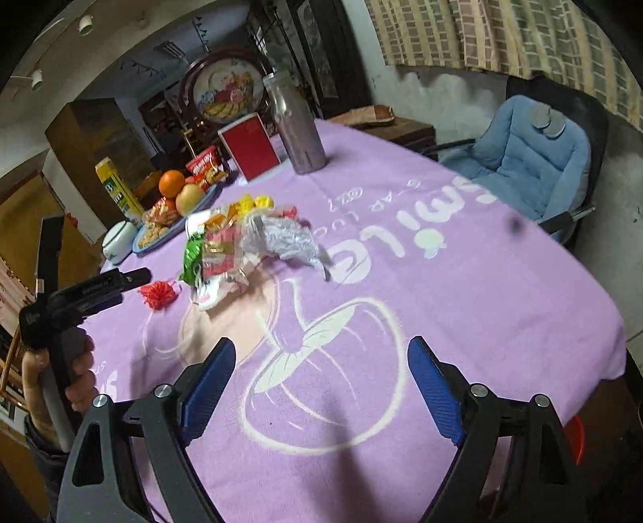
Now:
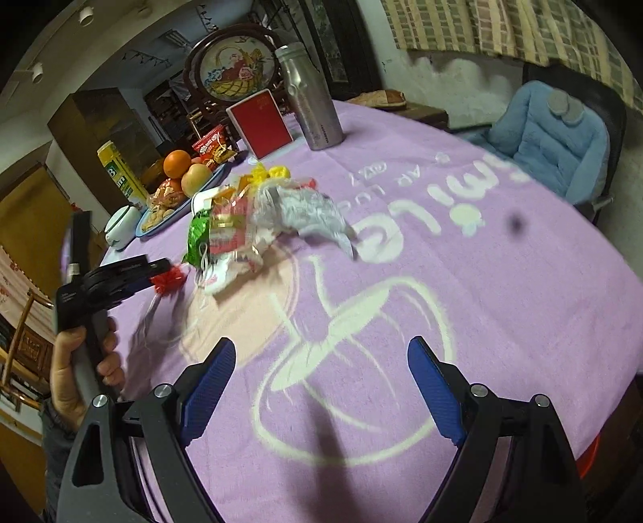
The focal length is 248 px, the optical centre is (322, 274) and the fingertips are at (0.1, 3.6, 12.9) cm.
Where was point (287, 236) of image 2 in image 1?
[270, 259]
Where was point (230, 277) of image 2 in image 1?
[221, 295]
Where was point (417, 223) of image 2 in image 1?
[384, 247]
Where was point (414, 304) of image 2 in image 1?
[375, 320]
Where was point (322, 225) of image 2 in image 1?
[300, 251]
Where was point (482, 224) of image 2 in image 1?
[444, 247]
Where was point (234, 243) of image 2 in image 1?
[224, 266]
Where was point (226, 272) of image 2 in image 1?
[217, 291]
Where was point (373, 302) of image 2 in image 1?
[341, 318]
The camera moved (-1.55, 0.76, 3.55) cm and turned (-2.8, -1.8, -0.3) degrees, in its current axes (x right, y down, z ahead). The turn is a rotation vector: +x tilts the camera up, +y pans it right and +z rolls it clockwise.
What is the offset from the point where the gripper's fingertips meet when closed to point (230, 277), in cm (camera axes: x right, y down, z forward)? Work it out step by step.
In image 1: (221, 295)
Lens distortion: small
With the camera's turn undone = (221, 295) rotated by (2.8, 1.8, 0.3) degrees = (230, 282)
Shift in y = 282 − 277 = 5 px, too small to triangulate
Depth ≈ 23.8 cm
Right of the camera ≈ -9.3 cm
Down from the camera ≈ 0.3 cm
Offset = (right, down, depth) − fingertips = (-9.3, 0.3, 23.8) − (0.1, 3.6, 12.9) = (-9.4, -3.3, 10.9) cm
Between the fingers? no
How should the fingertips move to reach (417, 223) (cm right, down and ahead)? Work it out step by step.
In image 1: (384, 247)
Lens distortion: too large to triangulate
Depth ≈ 21.9 cm
Right of the camera ≈ 9.0 cm
Down from the camera ≈ -4.9 cm
Offset = (right, down, depth) − fingertips = (9.0, -4.9, 21.9) − (0.1, 3.6, 12.9) = (8.9, -8.5, 9.0) cm
Between the fingers? no
